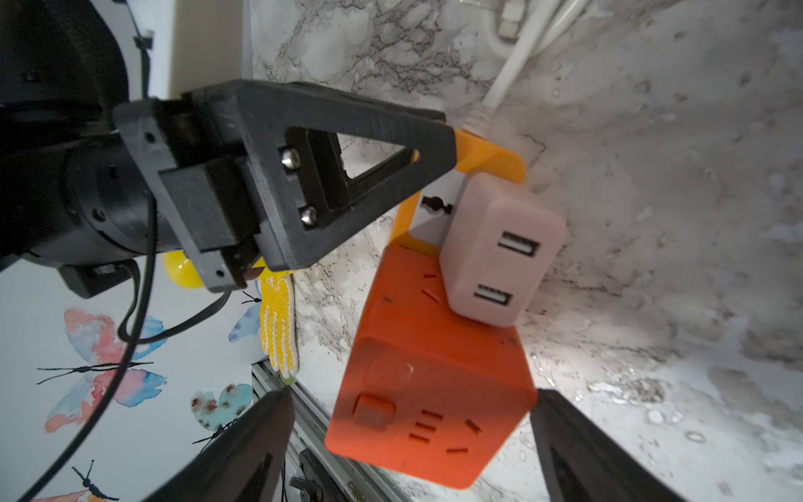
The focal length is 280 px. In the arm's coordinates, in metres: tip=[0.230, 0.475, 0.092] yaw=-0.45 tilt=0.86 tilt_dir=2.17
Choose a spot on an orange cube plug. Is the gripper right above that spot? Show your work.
Orange cube plug: pixel (429, 381)
Spot straight below the gripper: (405, 409)
Gap right in the picture ≈ 0.012 m
Gap up in the picture ≈ 0.015 m
Picture right, in the arm's axes = (cos(yaw), sin(yaw)) = (cos(-0.45), sin(-0.45)) = (0.900, -0.435)
Picture up, in the arm's axes = (-sin(yaw), cos(yaw)) = (0.435, 0.900)
Move = gap right · picture right + gap up · picture up = 0.012 · (0.900, -0.435) + 0.015 · (0.435, 0.900) = (0.017, 0.008) m
Target = tip + move = (0.230, 0.475) + (0.017, 0.008) = (0.247, 0.483) m
Length of the move = √(0.017² + 0.008²) = 0.019 m
Lined up (within 0.02 m)? 0.019 < 0.02, so yes
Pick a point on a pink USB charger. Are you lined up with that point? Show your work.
Pink USB charger: pixel (499, 252)
Spot straight below the gripper: (405, 409)
Gap right in the picture ≈ 0.023 m
Gap up in the picture ≈ 0.050 m
Picture right, in the arm's axes = (cos(yaw), sin(yaw)) = (cos(-0.45), sin(-0.45)) = (0.900, -0.435)
Picture up, in the arm's axes = (-sin(yaw), cos(yaw)) = (0.435, 0.900)
Move = gap right · picture right + gap up · picture up = 0.023 · (0.900, -0.435) + 0.050 · (0.435, 0.900) = (0.042, 0.035) m
Target = tip + move = (0.230, 0.475) + (0.042, 0.035) = (0.272, 0.510) m
Length of the move = √(0.042² + 0.035²) = 0.055 m
Lined up (within 0.02 m)? 0.055 ≥ 0.02, so no
